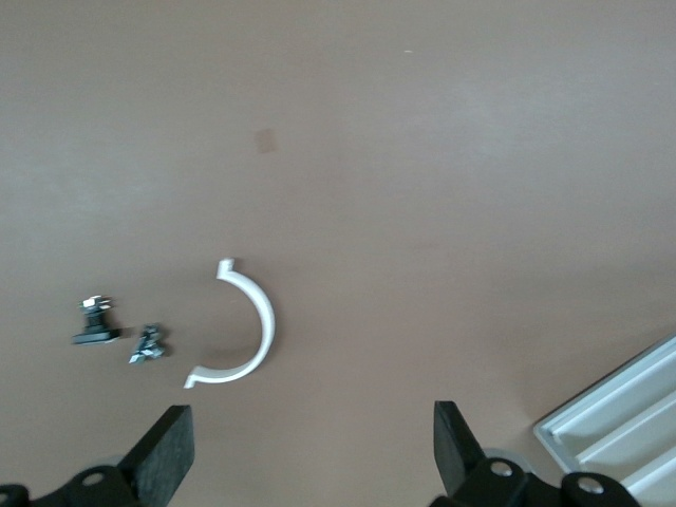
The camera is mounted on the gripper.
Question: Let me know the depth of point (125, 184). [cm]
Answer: 55.4 cm

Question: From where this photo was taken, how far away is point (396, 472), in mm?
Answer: 618 mm

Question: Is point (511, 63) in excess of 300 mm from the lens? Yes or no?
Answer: yes

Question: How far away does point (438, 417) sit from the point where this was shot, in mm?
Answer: 141 mm

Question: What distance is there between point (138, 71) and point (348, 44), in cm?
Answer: 27.5 cm

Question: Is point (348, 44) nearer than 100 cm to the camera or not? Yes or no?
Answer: yes

